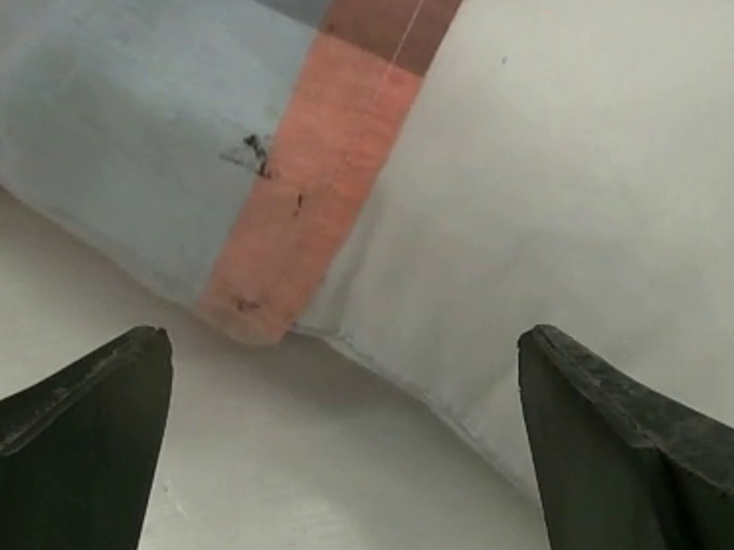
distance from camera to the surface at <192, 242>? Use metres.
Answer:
Roughly 0.232 m.
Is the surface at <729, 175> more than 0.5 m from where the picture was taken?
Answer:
No.
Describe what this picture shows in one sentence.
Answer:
Two dark gripper fingers point toward a soft, pillow-like fabric item with grey-blue, orange-red and off-white sections and a few dark marks, lying on a pale surface.
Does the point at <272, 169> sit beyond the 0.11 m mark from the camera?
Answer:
Yes.
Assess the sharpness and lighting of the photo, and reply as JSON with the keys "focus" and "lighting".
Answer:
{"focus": "slightly soft", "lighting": "soft and even"}
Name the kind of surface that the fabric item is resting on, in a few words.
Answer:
A plain, pale, smooth surface
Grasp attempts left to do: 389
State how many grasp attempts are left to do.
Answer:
There are 389 grasp attempts left to do.
